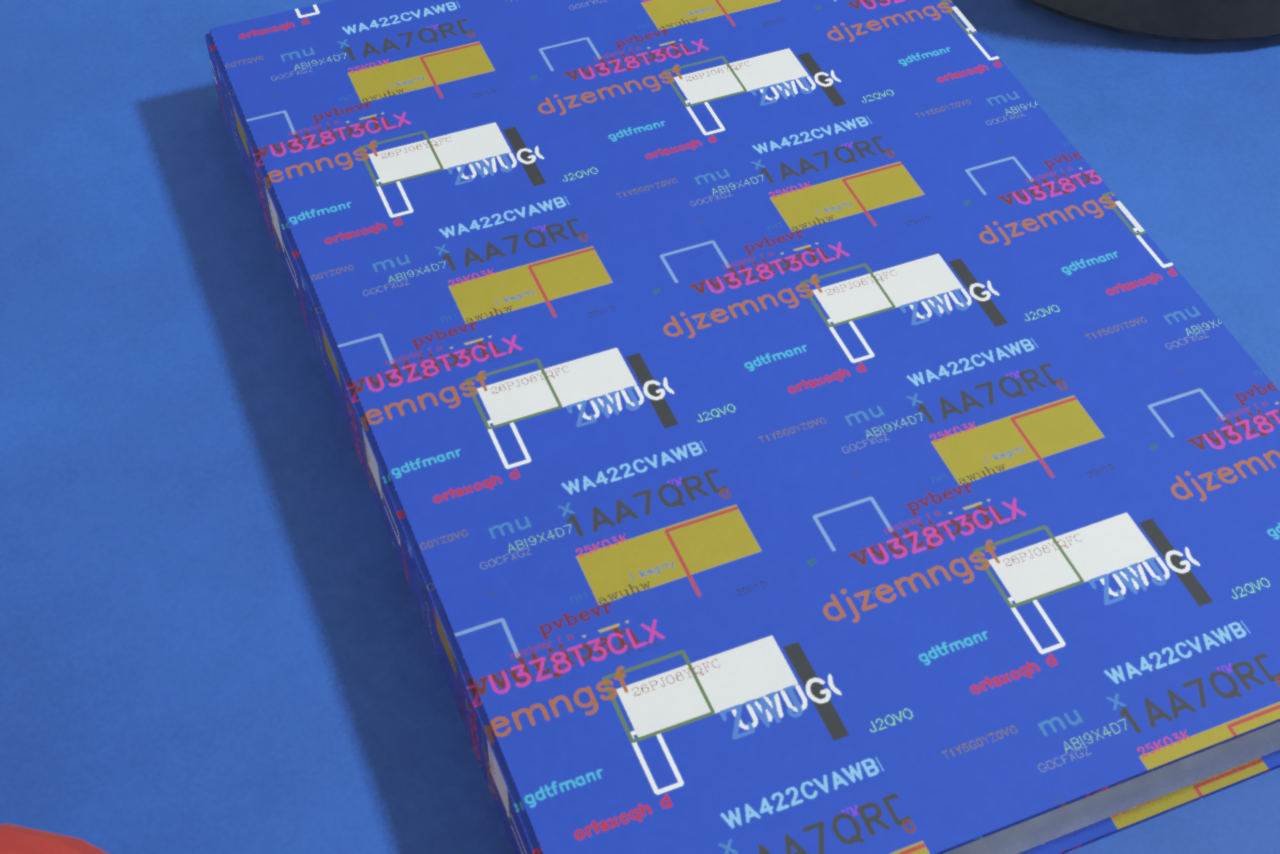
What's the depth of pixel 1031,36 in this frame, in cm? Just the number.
34.6

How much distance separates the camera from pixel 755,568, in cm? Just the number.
24.2

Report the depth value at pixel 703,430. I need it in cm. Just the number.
25.7

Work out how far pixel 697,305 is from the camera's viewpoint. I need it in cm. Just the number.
27.4

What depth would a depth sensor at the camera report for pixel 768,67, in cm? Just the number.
31.1

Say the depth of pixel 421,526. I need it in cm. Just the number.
24.5

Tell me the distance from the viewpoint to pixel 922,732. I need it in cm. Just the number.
22.6

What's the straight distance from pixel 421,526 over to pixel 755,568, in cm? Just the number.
4.7

